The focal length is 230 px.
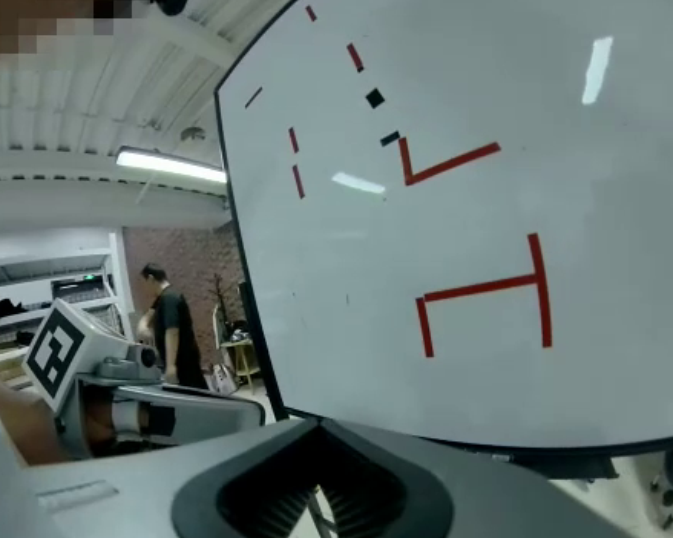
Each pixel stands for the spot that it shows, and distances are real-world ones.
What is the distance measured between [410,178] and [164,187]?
11.511ft

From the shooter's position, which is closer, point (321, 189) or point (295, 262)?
point (321, 189)

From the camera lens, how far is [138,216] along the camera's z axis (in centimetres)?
235.9

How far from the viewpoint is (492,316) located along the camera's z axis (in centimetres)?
23.5

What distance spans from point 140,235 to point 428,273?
558.9 cm

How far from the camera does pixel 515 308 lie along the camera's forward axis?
21.9cm

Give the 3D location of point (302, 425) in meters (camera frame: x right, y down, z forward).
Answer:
(-0.015, 0.069, 0.088)

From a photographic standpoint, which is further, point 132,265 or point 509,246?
point 132,265

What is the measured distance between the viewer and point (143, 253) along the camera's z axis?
12.939 ft

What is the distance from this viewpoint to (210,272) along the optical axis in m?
3.544

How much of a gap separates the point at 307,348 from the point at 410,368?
0.657ft

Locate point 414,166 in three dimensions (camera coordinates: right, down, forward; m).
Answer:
(0.097, -0.130, 0.279)

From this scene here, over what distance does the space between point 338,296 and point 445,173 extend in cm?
22.8

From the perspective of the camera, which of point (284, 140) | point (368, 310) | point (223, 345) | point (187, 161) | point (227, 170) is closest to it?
point (368, 310)

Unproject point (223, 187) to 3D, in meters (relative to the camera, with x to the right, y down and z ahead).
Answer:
(-1.625, -1.225, 3.139)

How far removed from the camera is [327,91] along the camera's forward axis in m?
0.342

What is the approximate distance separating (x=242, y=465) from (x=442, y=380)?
291mm

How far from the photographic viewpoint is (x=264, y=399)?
248.6cm

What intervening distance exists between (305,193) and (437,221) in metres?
0.219

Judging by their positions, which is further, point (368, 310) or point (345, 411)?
point (345, 411)

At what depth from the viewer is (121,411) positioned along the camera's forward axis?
96 millimetres

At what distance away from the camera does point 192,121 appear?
163.9cm

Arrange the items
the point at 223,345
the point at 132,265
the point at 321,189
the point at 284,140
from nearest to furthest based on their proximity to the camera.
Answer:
the point at 321,189 → the point at 284,140 → the point at 223,345 → the point at 132,265
